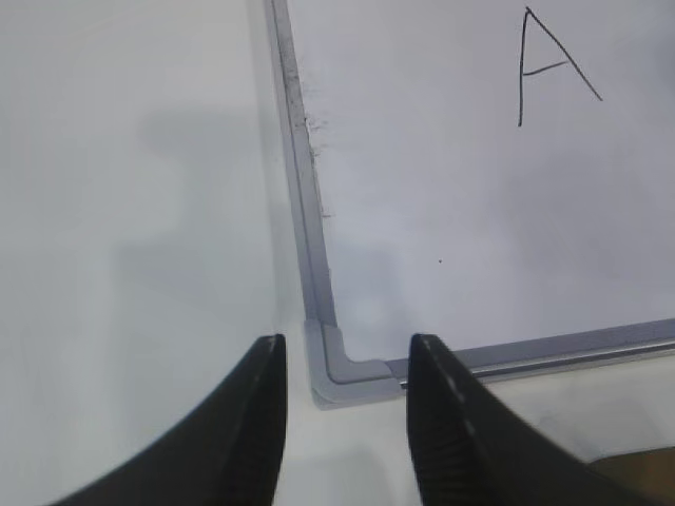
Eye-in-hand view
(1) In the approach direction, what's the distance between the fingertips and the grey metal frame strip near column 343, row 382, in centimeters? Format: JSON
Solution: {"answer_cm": 13.9}
